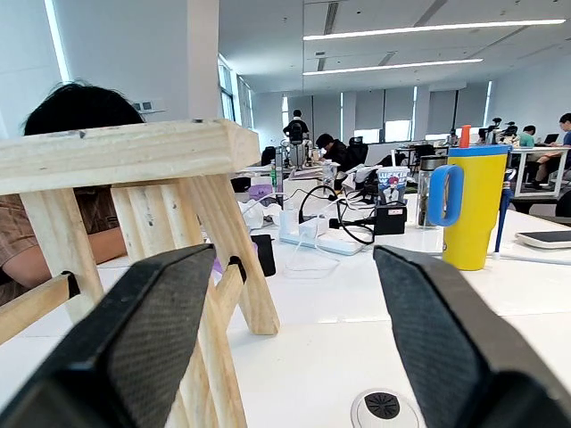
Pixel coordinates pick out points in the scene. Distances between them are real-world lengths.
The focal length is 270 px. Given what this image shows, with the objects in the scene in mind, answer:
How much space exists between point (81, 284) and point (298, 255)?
1.329 ft

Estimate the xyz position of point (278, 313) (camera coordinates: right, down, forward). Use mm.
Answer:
(-17, 117, 391)

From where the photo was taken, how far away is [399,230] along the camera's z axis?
69.2 cm

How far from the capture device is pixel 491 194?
1.440 feet

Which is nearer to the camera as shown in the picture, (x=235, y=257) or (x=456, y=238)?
(x=235, y=257)

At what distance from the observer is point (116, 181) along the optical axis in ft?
0.418

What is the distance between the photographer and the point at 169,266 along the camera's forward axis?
7.1 cm

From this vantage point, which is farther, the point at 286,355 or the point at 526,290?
the point at 526,290

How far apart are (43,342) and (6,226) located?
1.178 feet

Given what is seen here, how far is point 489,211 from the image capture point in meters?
0.448

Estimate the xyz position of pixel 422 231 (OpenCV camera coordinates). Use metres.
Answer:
(0.344, -0.003, 0.707)

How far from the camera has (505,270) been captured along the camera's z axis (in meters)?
0.469

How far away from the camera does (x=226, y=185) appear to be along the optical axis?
9.28 inches

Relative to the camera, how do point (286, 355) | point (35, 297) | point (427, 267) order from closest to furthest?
point (427, 267)
point (35, 297)
point (286, 355)

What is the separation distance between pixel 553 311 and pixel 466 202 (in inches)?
7.51

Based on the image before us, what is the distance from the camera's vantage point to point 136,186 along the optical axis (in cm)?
14.1

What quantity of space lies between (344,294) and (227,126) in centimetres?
35.9

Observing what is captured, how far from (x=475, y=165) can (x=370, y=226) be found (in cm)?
34.8

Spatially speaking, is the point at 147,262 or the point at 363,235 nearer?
the point at 147,262

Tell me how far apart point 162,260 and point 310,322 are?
0.320 metres

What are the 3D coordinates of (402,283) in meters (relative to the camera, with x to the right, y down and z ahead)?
(0.032, 0.014, 0.077)

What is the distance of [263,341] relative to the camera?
33.5 cm

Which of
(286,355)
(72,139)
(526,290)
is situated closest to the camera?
(72,139)
